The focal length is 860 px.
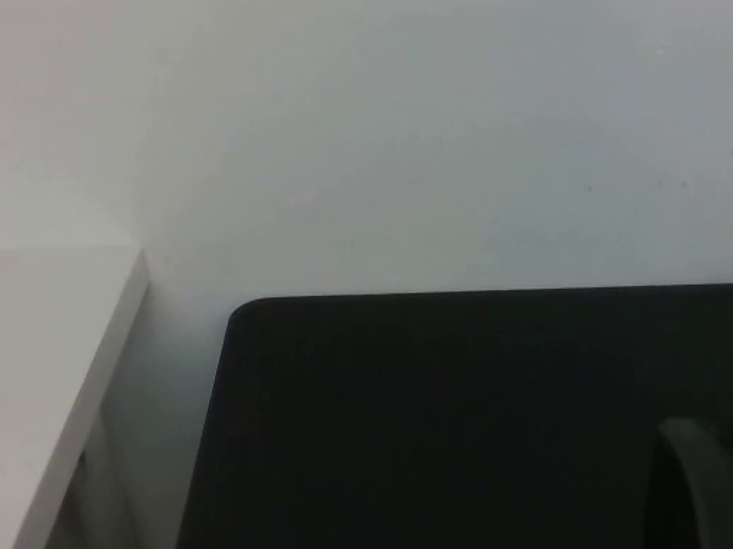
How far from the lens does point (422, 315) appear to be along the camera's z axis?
72.5cm

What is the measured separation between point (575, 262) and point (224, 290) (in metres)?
0.302

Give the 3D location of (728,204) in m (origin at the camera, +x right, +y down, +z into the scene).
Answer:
(0.288, -0.056, 0.687)

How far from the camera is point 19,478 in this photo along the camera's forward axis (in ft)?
1.719

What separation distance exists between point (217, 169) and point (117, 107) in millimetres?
87

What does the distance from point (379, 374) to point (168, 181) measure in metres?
0.228

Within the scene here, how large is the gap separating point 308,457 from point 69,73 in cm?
33.1

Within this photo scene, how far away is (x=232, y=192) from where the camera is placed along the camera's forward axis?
700mm

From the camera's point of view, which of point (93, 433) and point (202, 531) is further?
point (93, 433)

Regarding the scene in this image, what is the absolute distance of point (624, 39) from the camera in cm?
61.5

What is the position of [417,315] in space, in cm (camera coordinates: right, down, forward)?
(4.3, 3.4, 72.5)

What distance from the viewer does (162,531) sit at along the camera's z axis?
0.925 metres

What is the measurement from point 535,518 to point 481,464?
0.178ft

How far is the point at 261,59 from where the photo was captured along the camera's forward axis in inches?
24.99

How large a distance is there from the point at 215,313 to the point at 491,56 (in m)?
0.331

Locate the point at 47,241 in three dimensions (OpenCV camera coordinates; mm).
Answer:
(-265, -28, 733)

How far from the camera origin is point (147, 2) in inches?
24.22

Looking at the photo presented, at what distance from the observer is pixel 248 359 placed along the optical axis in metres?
0.685

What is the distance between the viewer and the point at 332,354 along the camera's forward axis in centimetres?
68.6
